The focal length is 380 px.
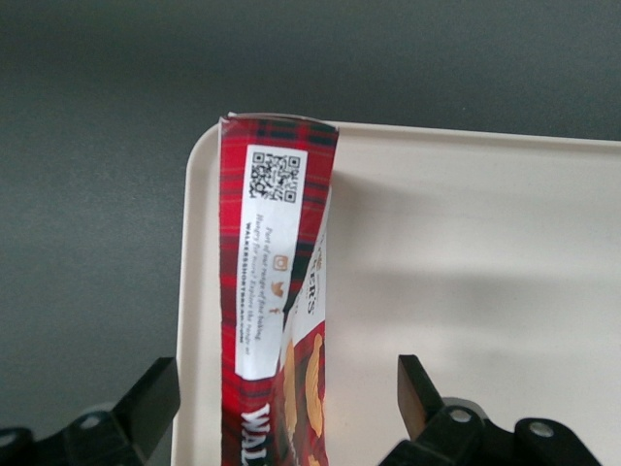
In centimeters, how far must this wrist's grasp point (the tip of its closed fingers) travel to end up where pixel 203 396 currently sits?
9.4

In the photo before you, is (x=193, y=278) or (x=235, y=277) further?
(x=193, y=278)

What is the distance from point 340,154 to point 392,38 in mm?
78

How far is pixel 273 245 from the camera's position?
117 millimetres

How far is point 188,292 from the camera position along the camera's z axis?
0.220 metres

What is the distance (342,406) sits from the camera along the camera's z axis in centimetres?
22.7

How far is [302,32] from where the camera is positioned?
22.7cm

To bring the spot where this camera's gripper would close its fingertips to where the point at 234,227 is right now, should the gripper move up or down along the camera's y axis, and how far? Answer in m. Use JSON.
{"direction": "up", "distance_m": 0.056}

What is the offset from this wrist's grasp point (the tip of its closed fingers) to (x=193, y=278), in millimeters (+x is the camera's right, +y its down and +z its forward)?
(-59, -29, 59)

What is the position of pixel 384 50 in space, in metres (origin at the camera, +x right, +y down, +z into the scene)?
(0.043, -0.113, 0.227)

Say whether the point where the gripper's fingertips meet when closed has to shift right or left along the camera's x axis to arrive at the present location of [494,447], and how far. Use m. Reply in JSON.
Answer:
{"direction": "right", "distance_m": 0.059}

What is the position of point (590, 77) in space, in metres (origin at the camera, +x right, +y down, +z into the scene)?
(0.168, -0.098, 0.227)

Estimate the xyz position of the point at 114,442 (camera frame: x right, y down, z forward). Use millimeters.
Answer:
(-49, 50, 92)

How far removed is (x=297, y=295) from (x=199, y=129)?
0.490 ft

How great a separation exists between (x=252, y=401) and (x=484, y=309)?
0.549 ft

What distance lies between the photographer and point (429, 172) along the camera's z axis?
22.7cm

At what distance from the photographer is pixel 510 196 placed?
22.7 centimetres

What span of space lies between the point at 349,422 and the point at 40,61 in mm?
288

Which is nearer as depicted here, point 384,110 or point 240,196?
point 240,196

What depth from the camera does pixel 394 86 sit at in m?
0.227

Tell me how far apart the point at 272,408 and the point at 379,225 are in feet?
0.449

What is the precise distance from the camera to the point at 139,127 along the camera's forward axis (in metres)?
0.227

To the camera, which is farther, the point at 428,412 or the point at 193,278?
the point at 193,278

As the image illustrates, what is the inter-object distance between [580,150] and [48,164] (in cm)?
32.2

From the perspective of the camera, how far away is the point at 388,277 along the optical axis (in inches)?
8.95
